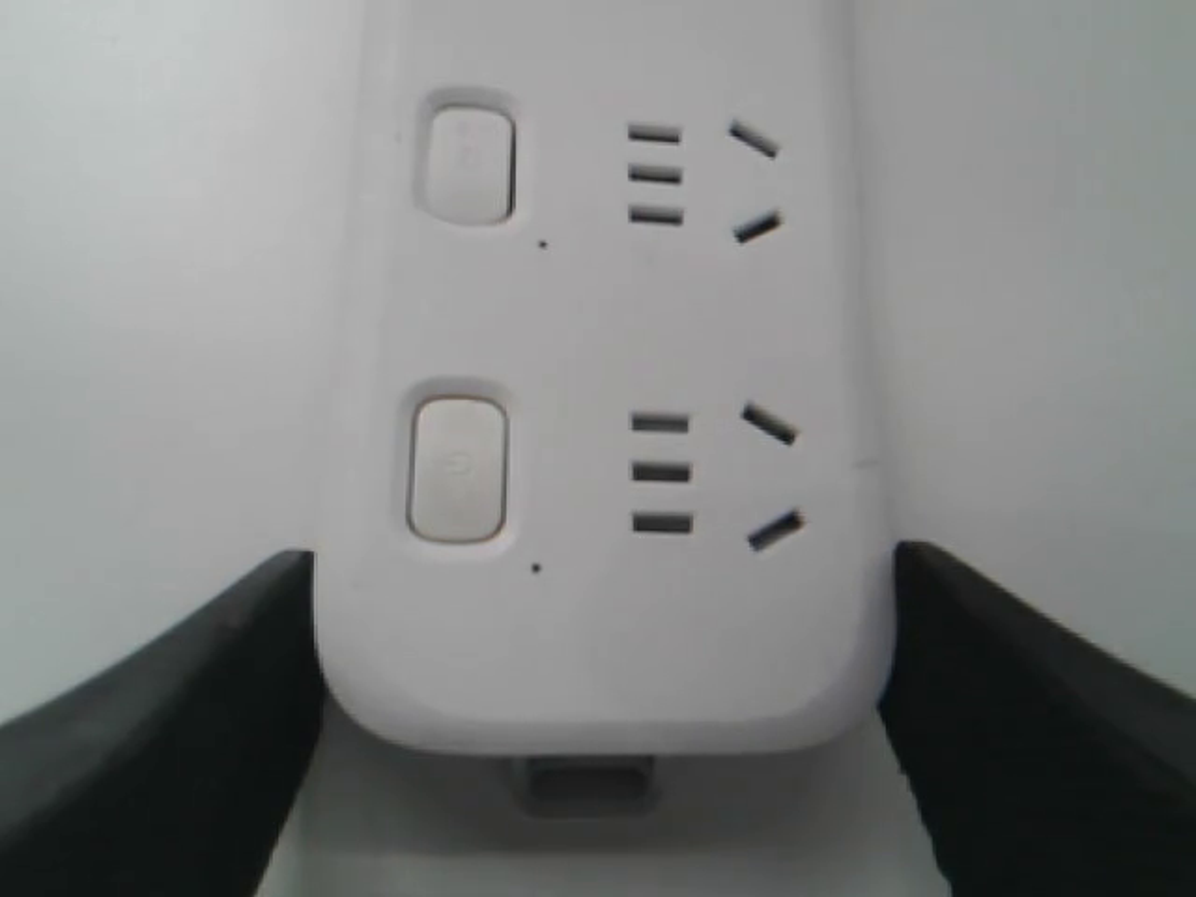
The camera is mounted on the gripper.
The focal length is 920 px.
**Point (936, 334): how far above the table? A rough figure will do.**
About 0 mm.

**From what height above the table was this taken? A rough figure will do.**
About 137 mm.

